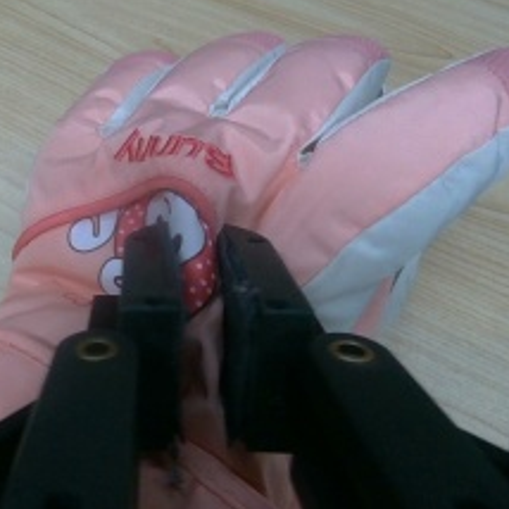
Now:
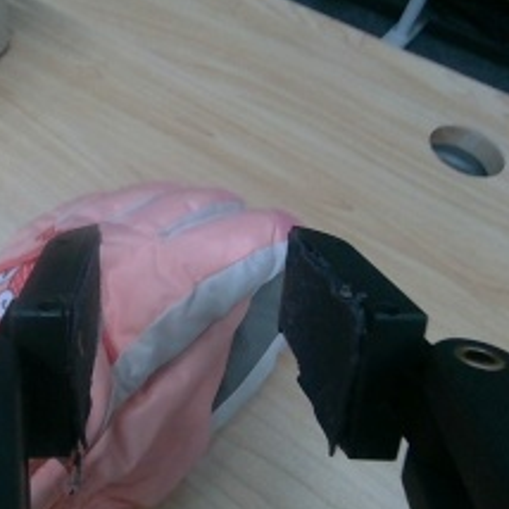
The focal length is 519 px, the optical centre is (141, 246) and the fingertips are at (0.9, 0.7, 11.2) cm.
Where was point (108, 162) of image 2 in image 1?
[125, 40]
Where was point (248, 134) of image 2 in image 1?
out of view
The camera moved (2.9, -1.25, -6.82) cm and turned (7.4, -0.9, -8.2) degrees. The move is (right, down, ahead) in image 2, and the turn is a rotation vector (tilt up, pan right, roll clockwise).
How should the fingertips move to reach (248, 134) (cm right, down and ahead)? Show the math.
In image 1: out of view, so can't triangulate
Estimated depth ~ 34.2 cm
Right of the camera = (x - centre x) * depth / focal length = (248 - 141) * 34.2 / 519 = 7.1 cm
Down from the camera = (y - centre y) * depth / focal length = (134 - 246) * 34.2 / 519 = -7.4 cm
Offset = (right, down, depth) - fingertips = (7.1, -7.4, 34.2) - (0.9, 0.7, 11.2) = (6.2, -8.1, 23.0) cm
Would the fingertips close on that exact spot? no
